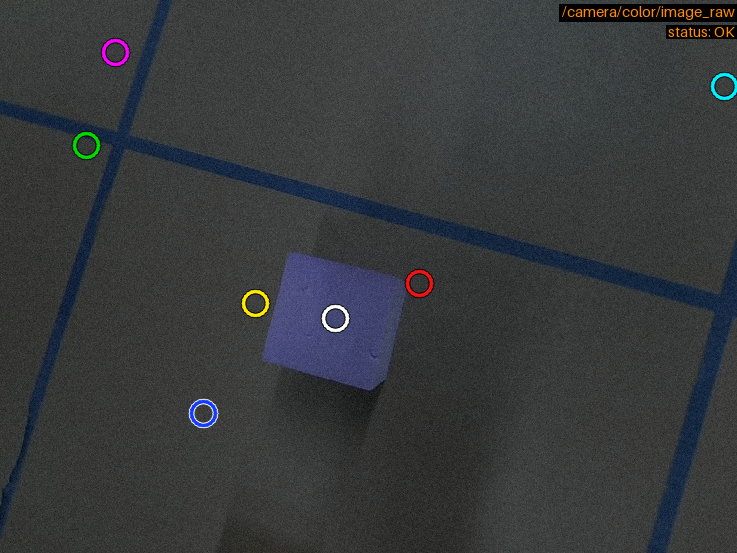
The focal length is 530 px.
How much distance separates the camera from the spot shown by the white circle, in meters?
around 0.278 m
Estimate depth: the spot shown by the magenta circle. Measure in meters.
around 0.382 m
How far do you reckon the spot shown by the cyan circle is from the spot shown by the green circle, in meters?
around 0.418 m
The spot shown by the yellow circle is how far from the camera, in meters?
around 0.350 m
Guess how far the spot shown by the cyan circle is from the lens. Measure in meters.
around 0.311 m
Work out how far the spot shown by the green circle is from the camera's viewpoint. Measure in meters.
around 0.380 m
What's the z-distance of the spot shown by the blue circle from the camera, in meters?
around 0.350 m
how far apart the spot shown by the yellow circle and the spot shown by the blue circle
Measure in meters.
around 0.080 m
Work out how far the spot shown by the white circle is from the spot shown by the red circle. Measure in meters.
around 0.076 m
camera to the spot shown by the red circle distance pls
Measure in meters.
around 0.333 m
